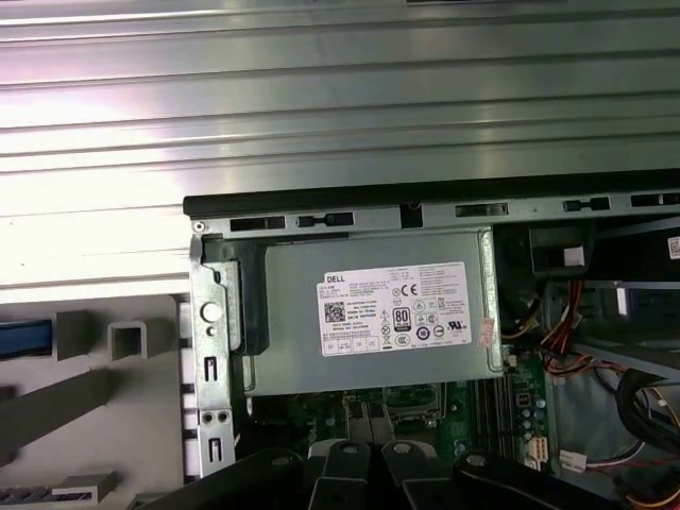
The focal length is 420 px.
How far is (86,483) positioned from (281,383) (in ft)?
0.804

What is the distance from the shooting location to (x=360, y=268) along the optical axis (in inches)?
8.52

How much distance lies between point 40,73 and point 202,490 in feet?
1.431

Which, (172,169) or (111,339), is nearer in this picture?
(111,339)

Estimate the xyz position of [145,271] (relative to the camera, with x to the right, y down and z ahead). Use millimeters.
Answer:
(-173, 9, 371)

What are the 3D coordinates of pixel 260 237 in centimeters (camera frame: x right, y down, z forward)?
(-3.9, -1.1, 20.6)

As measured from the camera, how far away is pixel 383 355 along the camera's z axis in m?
0.215

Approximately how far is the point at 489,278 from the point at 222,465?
160mm

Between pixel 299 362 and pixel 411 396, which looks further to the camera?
pixel 411 396

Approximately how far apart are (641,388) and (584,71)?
11.23 inches

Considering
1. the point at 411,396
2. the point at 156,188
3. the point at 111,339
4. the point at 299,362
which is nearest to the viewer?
the point at 299,362

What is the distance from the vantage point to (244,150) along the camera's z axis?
37.9cm

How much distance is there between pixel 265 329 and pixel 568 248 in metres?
0.167

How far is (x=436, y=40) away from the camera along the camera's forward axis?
1.274ft

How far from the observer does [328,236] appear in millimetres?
213

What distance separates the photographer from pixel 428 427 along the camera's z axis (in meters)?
0.351

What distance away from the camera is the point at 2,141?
374mm

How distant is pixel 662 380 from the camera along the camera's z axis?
304mm

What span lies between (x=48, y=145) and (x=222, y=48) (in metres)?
0.180

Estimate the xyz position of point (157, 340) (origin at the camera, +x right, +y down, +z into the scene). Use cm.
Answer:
(-14.9, 6.5, 34.2)

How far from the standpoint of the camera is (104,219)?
373 millimetres

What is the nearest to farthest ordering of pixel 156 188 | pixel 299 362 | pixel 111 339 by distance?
pixel 299 362, pixel 111 339, pixel 156 188
